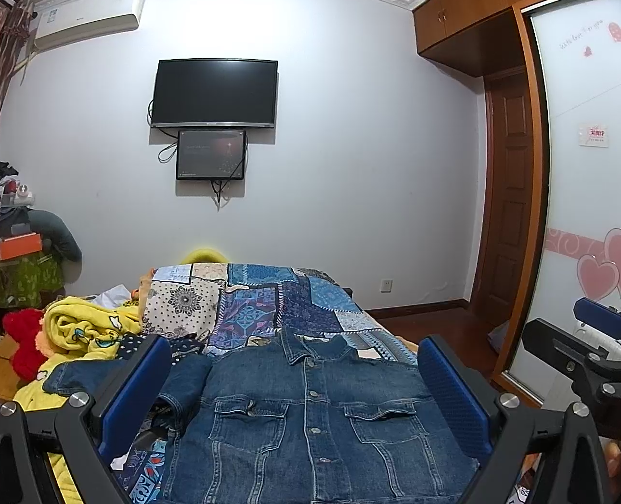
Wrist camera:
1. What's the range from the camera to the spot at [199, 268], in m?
1.007
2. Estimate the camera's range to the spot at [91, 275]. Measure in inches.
59.8
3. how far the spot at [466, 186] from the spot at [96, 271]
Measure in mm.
2794
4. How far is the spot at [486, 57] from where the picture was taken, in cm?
151.7
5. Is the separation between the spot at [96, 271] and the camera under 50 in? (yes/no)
No.
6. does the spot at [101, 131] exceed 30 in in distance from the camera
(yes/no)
Yes.
